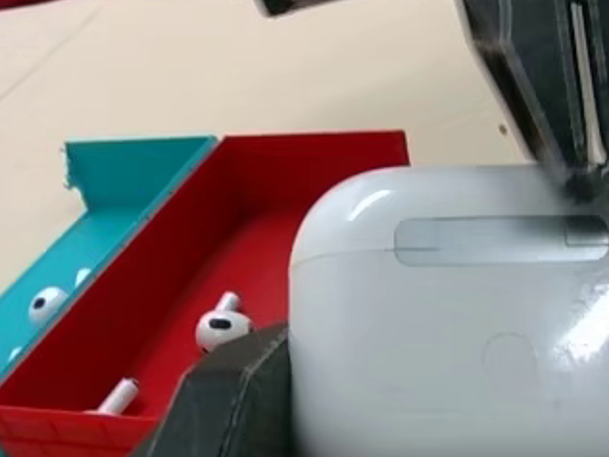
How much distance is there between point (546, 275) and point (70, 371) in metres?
0.179

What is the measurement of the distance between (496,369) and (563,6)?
44 mm

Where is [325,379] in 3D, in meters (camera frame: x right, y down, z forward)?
(0.003, 0.018, 0.089)

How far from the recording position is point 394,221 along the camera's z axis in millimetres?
92

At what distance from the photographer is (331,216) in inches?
3.79

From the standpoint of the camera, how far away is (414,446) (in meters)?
0.083

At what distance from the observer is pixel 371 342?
0.088 metres

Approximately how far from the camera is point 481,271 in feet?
0.288

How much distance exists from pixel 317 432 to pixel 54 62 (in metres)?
0.593

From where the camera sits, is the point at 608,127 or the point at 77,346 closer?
the point at 608,127

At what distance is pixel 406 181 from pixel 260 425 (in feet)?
0.117

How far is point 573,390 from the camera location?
0.080 metres

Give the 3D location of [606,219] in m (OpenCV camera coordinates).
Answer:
(0.035, -0.001, 0.085)

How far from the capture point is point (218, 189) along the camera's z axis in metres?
0.311

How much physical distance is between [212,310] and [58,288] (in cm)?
8.1

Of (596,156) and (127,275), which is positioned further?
(127,275)

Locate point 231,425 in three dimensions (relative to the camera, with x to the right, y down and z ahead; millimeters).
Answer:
(-7, 19, 73)

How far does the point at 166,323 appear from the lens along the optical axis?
0.273 m

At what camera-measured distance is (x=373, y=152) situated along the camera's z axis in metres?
0.292

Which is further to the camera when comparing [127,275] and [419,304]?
[127,275]

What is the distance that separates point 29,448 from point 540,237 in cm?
16.9
